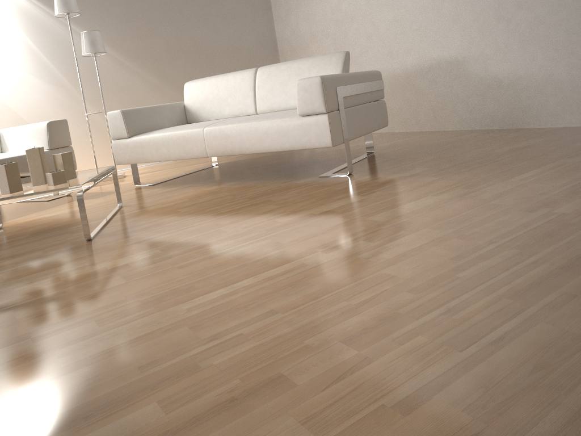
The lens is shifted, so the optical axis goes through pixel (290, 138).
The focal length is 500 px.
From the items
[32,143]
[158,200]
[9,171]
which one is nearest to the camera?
[9,171]

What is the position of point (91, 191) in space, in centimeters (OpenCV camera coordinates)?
(-154, 41, 385)

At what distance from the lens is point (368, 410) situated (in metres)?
0.77

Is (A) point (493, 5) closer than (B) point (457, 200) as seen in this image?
No

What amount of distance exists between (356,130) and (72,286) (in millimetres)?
1813

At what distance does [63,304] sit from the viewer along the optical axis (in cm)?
145

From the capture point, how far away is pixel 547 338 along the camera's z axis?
0.89 m

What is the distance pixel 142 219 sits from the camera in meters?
2.47

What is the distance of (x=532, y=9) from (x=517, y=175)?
69.3 inches

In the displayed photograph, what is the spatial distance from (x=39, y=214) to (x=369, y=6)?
3301mm

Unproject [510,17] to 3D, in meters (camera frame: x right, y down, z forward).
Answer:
(1.58, -0.87, 3.58)

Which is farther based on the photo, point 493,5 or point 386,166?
point 493,5

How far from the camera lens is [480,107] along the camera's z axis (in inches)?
154

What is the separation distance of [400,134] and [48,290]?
3.42 metres

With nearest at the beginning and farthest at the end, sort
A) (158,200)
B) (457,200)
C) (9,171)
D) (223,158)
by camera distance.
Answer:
(457,200), (9,171), (158,200), (223,158)

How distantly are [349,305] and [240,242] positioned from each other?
0.73 m

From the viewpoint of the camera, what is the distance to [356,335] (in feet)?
3.31

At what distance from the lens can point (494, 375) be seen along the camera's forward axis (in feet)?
2.66

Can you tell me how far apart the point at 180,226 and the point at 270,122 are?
892 mm

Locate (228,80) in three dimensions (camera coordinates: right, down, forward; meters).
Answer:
(-0.47, -0.44, 3.79)

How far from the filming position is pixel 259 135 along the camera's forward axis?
2.91 metres

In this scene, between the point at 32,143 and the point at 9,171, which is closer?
the point at 9,171

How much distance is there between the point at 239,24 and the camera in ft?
19.0
